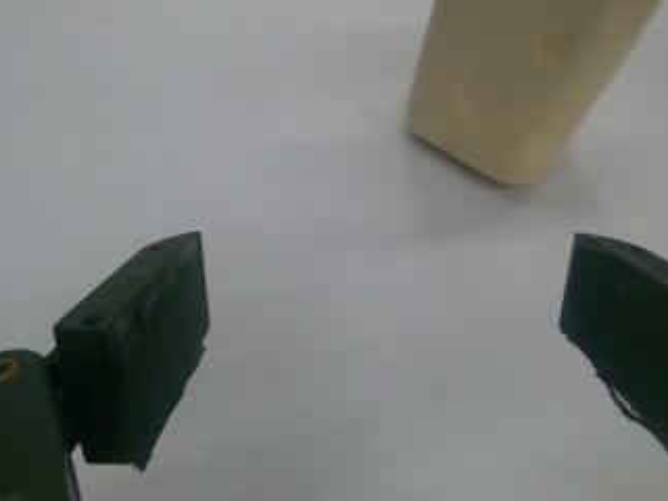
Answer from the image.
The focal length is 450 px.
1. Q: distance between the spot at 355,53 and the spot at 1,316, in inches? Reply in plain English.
The 3D distance between the spot at 355,53 and the spot at 1,316 comes to 9.9 inches.
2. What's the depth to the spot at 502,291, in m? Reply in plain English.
In camera coordinates, the spot at 502,291 has a depth of 0.196 meters.
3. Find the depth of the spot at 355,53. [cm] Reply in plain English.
The z-distance from the camera to the spot at 355,53 is 30.5 centimeters.
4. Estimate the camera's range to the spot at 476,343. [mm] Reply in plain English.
Seen from the camera, the spot at 476,343 lies at a depth of 179 millimeters.
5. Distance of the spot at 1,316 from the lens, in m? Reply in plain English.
Measured from the camera, the spot at 1,316 is 0.164 meters away.
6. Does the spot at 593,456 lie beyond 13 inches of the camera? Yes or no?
No.
